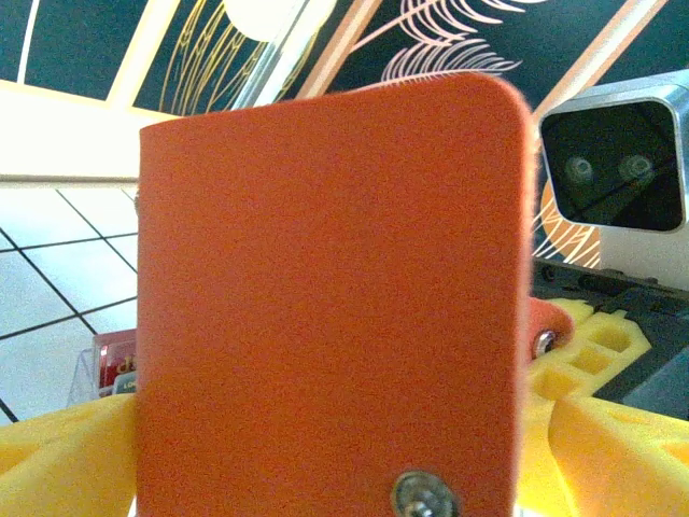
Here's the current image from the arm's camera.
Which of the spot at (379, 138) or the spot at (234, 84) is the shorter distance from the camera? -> the spot at (379, 138)
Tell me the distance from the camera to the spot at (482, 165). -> about 6.1 cm
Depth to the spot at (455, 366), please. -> about 6.4 cm
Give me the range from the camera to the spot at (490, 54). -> about 65.4 cm
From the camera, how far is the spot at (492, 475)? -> about 6.4 cm
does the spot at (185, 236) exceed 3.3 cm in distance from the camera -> yep
